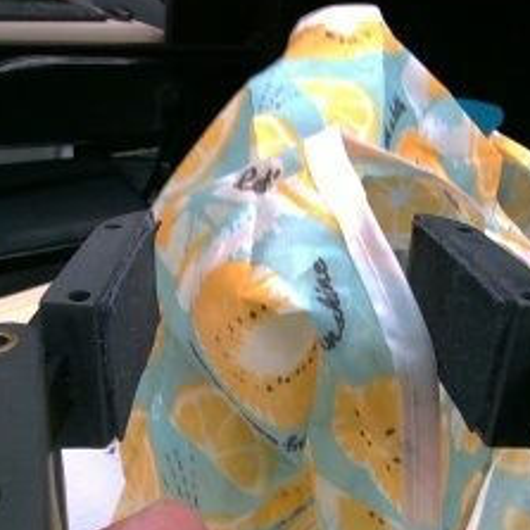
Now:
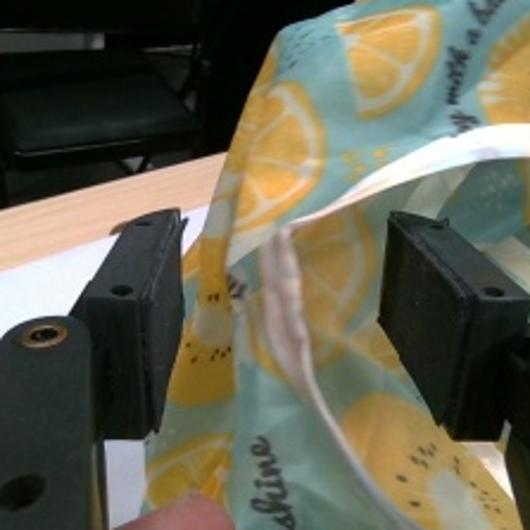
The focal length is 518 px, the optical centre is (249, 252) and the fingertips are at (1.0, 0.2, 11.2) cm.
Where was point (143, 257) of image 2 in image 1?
[54, 318]
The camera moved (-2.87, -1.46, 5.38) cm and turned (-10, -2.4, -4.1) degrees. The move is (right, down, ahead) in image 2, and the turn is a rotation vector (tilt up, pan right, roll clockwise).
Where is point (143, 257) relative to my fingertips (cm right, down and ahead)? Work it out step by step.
In image 1: (54, 318)
Lens distortion: small
Corrected for the turn = (54, 318) rotated by (10, 2.4, 4.1) degrees = (78, 214)
Shift in x = 78 − 143 = -65 px
Pixels from centre = 78 − 249 = -171 px
Depth = (focal length × move right − pixels from centre × move ahead) ÷ shift = (518 × (-2.87) − (-171) × 5.38) ÷ (-65) = (-1486.66 − (-919.98)) ÷ (-65) = -566.68 ÷ (-65) = 8.7 cm
Right of the camera = (x − centre x) × depth ÷ focal length = (143 − 249) × 8.7 ÷ 518 = -1.8 cm
Down from the camera = (y − centre y) × depth ÷ focal length = (257 − 252) × 8.7 ÷ 518 = 0.1 cm
From the fingertips = (right, down, depth) − fingertips = (-1.8, 0.1, 8.7) − (1.0, 0.2, 11.2) = (-2.8, -0.1, -2.5) cm
Is that point where the fingertips would close? maybe
